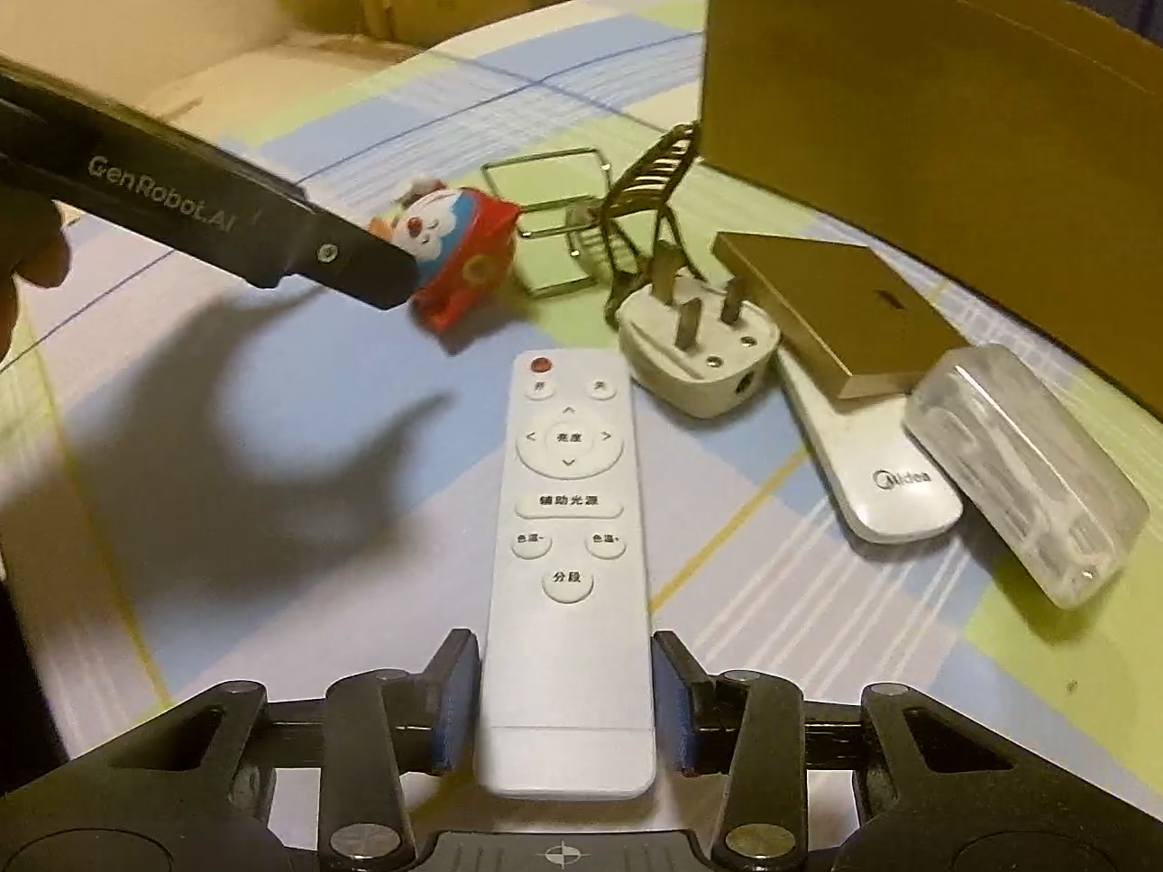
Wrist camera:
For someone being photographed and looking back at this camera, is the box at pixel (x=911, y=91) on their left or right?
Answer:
left
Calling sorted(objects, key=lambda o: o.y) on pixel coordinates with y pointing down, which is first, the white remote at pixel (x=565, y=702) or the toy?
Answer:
the toy
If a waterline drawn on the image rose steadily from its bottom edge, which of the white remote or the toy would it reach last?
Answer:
the toy
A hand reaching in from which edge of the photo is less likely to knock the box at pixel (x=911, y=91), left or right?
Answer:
left
